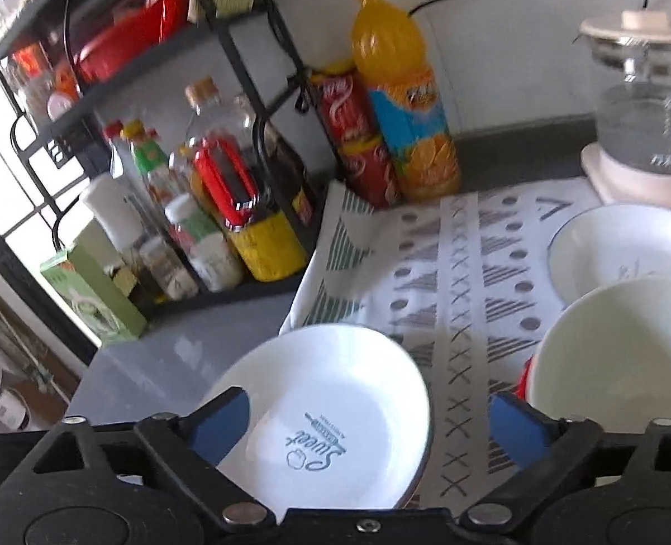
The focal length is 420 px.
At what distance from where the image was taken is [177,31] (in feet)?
1.094

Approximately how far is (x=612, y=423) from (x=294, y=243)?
361 millimetres

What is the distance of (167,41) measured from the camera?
0.339 metres

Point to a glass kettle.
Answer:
[664, 110]

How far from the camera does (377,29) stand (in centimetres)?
40.1

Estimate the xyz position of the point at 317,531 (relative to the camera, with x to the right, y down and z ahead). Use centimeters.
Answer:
(-0.3, 3.8, 5.3)

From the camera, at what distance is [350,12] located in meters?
0.459

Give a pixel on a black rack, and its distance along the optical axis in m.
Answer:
[266, 283], 0.497 m

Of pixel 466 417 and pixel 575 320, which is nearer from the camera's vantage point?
pixel 575 320

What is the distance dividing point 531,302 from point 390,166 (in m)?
0.273

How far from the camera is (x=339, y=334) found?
0.363 m

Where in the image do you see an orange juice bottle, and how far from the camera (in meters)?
[407, 110], 0.446 meters

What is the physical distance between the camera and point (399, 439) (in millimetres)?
290

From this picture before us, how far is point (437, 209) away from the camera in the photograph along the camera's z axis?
50.0 cm

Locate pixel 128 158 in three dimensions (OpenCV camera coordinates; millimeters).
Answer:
(-325, -180, 584)

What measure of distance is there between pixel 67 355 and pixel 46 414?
9.20 inches

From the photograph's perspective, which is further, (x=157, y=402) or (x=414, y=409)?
(x=157, y=402)

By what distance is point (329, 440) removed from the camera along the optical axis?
12.51 inches

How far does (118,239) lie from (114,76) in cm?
24.0

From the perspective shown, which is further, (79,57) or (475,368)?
(79,57)
